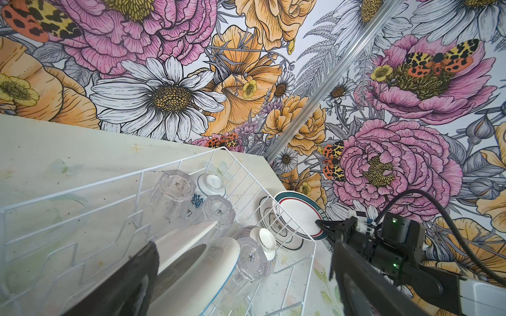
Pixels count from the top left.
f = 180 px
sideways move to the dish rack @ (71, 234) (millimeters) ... 269 to the left
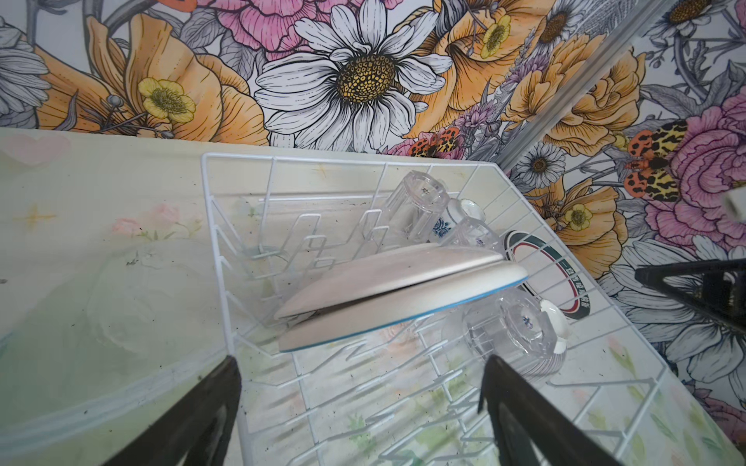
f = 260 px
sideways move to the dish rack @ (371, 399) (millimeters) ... 11 to the right
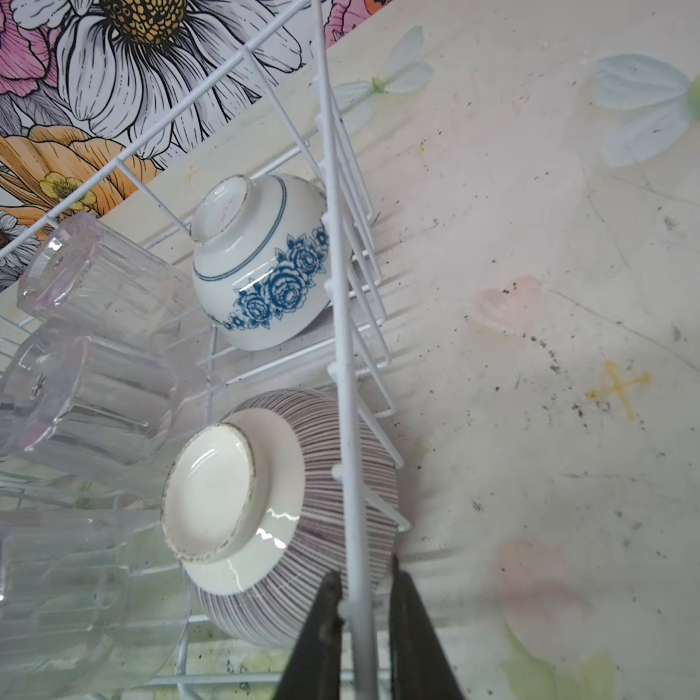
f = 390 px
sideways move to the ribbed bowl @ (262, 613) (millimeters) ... 36 to the left
